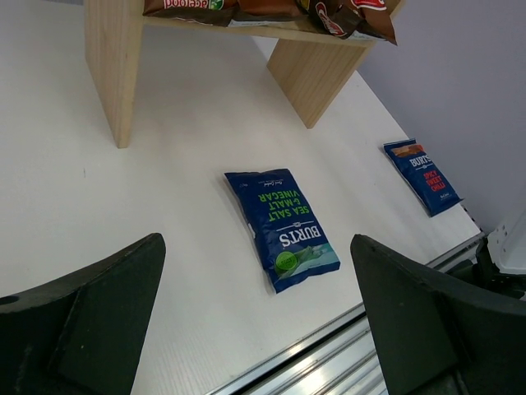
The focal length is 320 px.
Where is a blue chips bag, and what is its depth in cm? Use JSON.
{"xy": [294, 250], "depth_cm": 46.6}
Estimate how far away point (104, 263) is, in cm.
10.4
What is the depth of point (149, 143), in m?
0.500
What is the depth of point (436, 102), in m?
0.842
